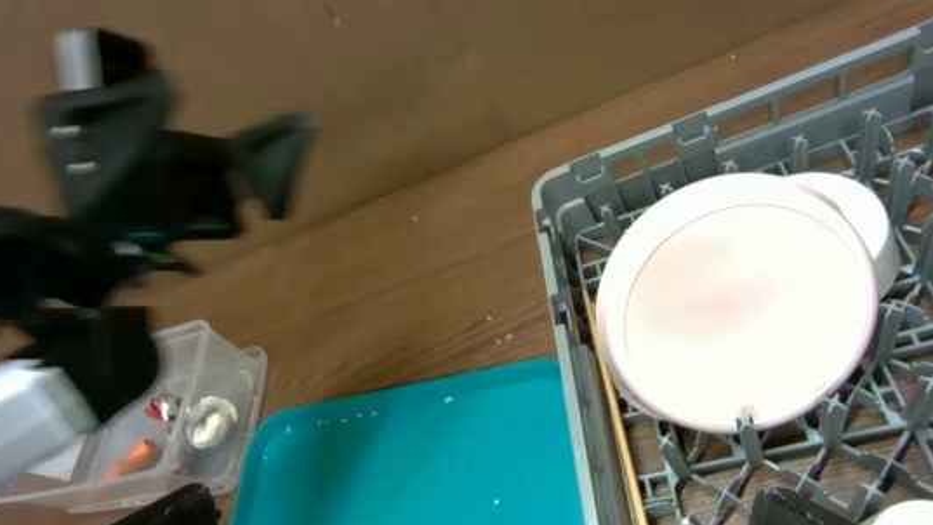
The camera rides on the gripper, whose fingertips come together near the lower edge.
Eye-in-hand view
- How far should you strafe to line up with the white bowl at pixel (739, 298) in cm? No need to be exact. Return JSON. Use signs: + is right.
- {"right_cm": 16}
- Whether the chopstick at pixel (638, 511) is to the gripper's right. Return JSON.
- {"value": true}
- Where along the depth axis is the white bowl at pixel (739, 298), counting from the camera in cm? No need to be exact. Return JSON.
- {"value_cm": 36}
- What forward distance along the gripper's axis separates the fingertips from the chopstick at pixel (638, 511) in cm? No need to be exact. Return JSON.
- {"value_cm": 25}
